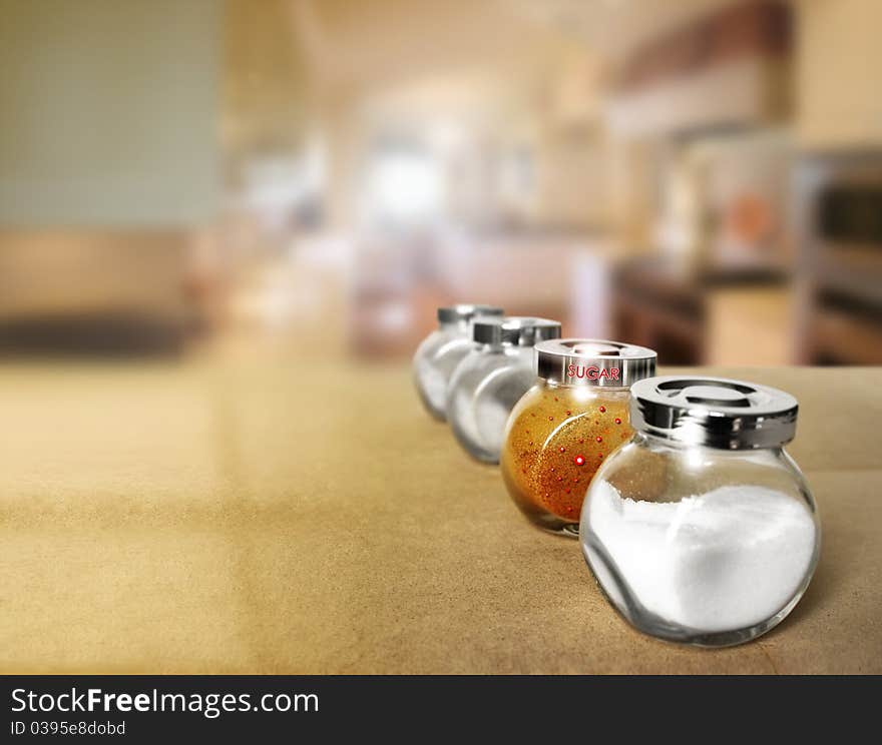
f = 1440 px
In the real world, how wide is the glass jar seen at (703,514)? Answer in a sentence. The glass jar seen at (703,514) is approximately 8.7 cm in width.
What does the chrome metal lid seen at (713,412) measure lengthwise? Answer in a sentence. Measured along its longest side, the chrome metal lid seen at (713,412) is about 6.2 cm.
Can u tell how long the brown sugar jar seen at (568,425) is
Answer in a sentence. From one end to the other, the brown sugar jar seen at (568,425) is roughly 8.8 cm.
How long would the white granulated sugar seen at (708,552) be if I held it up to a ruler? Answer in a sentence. At its longest, the white granulated sugar seen at (708,552) measures roughly 7.9 cm.
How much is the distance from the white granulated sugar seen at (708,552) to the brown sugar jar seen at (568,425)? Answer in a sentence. The vector from the white granulated sugar seen at (708,552) to the brown sugar jar seen at (568,425) has a length of 14.2 cm.
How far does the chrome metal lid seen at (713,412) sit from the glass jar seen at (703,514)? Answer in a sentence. The distance separating the glass jar seen at (703,514) and the chrome metal lid seen at (713,412) is roughly 3.8 cm.
